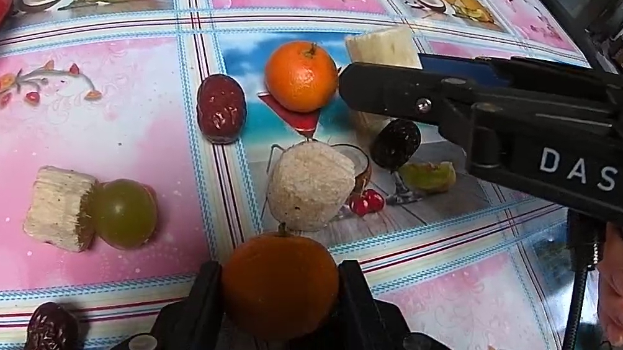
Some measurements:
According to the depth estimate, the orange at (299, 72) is 166 mm from the camera.
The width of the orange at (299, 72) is 34 mm.
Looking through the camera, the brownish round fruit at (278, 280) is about 103 mm away.
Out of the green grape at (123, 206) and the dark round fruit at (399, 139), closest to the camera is the green grape.
